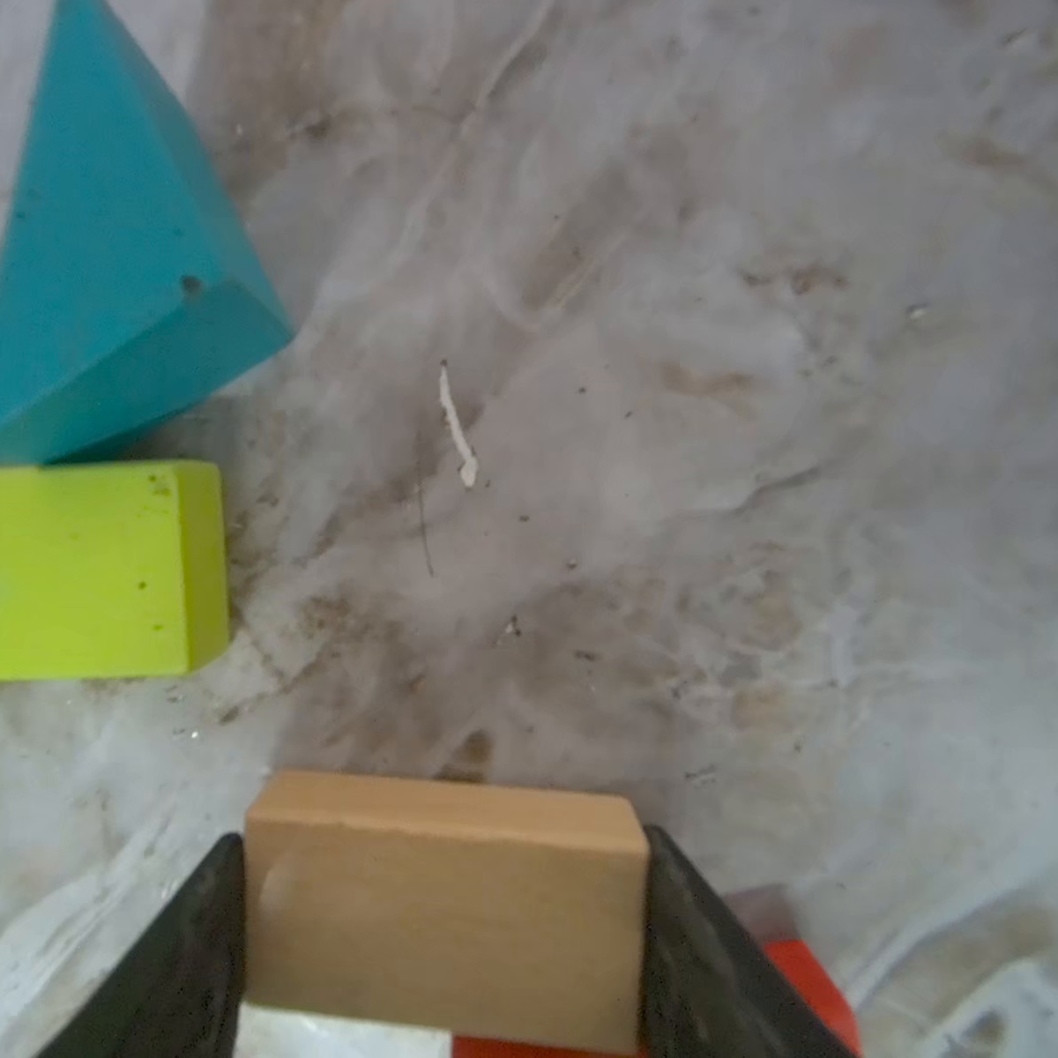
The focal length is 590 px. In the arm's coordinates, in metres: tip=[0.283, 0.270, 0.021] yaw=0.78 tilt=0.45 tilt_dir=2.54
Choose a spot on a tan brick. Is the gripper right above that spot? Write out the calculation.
Tan brick: at (444, 917)
Spot straight below the gripper: (445, 864)
Offset right in the image ~ 0.001 m
Offset up in the image ~ -0.002 m
Image right, in the arm's axes = (cos(yaw), sin(yaw)) = (cos(0.78), sin(0.78)) = (0.711, 0.703)
Image up, in the arm's axes = (-sin(yaw), cos(yaw)) = (-0.703, 0.711)
Move = offset right * image right + offset up * image up = 0.001 * (0.711, 0.703) + (-0.002) * (-0.703, 0.711) = (0.002, -0.001) m
Target = tip + move = (0.283, 0.270) + (0.002, -0.001) = (0.285, 0.269) m
Distance to move = sqrt(0.002**2 + (-0.001)**2) = 0.002 m
Lined up (within 0.02 m)? 0.002 < 0.02, so yes
